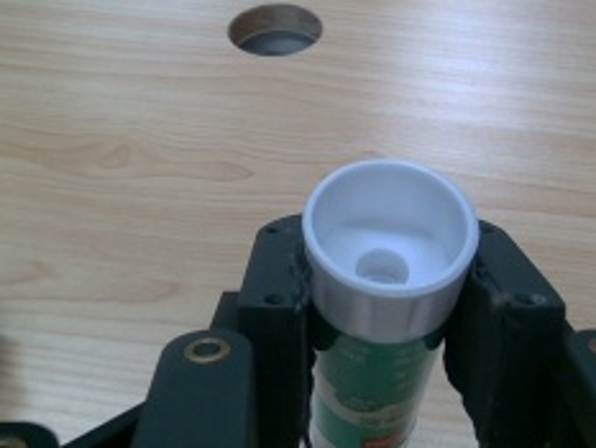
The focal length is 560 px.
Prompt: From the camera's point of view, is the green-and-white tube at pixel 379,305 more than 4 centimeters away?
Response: yes

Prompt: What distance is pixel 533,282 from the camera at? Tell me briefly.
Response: About 7.7 centimeters from the camera.

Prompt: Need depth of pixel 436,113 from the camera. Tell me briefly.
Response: 24.7 centimeters from the camera.

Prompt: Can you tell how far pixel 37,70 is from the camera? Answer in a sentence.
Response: It's 28.0 centimeters away.

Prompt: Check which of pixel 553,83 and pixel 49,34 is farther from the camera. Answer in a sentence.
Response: Pixel 49,34 sits farther back.

